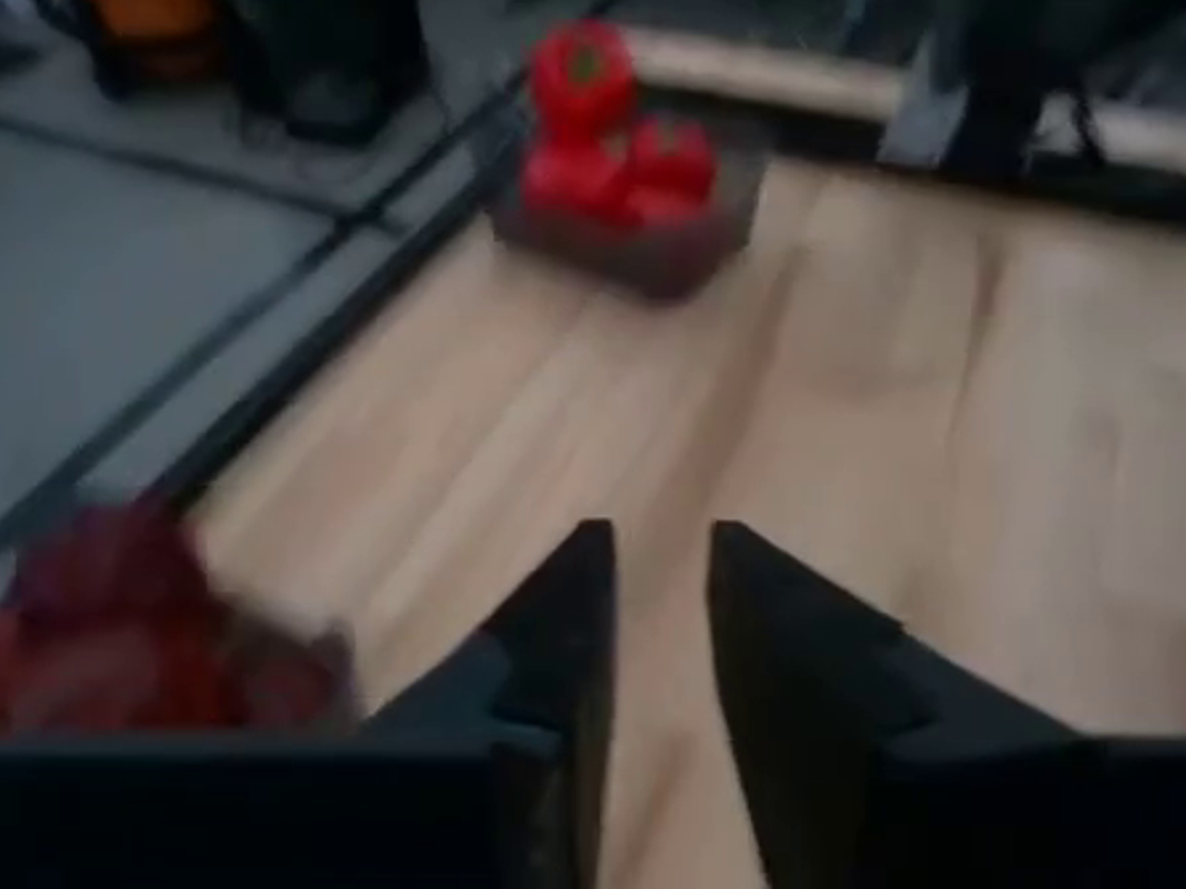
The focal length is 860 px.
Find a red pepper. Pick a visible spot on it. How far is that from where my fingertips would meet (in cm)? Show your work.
Where the fingertips would meet: pixel (675, 569), depth ≈ 11.0 cm
Red pepper: pixel (579, 62), depth ≈ 61.1 cm
Ahead = object depth - fingertip depth = 61.1 - 11.0 = 50.1 cm
Right of the fingertips ≈ -2.2 cm
Down from the fingertips ≈ -27.4 cm
Distance = √(ahead² + right² + down²) = √(50.1² + (-2.2)² + (-27.4)²) = 57.1 cm
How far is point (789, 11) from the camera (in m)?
2.865
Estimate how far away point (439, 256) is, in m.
0.658
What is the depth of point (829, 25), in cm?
278.3
